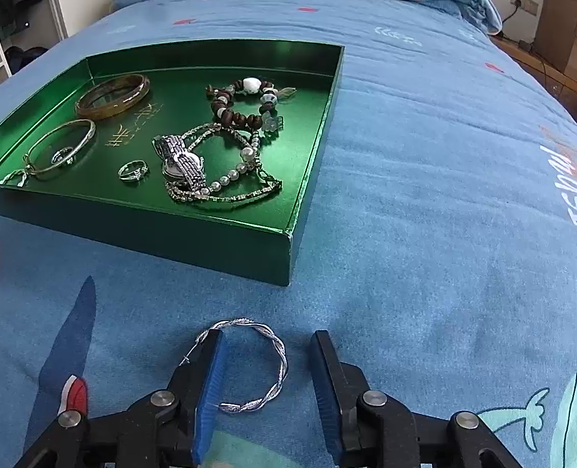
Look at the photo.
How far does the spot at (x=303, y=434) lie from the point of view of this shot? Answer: Somewhere near 9.4 centimetres.
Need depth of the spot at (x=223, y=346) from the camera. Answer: It's roughly 10.4 centimetres from the lens.
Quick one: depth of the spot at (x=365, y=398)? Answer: It's about 7.4 centimetres away.
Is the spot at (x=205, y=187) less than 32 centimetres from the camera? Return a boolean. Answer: true
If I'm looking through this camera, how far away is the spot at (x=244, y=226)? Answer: The camera is 10.8 centimetres from the spot at (x=244, y=226).
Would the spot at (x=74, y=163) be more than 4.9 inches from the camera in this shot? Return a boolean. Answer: true
